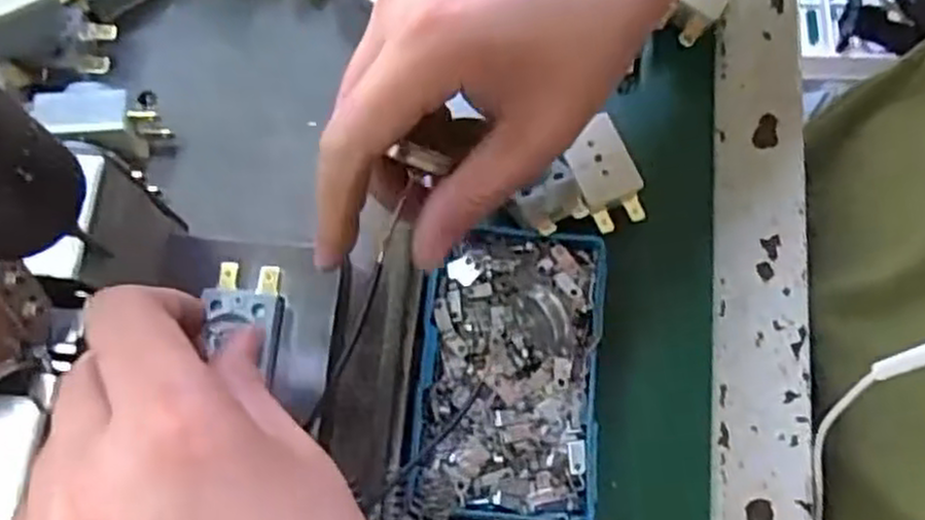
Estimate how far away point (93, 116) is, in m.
0.30
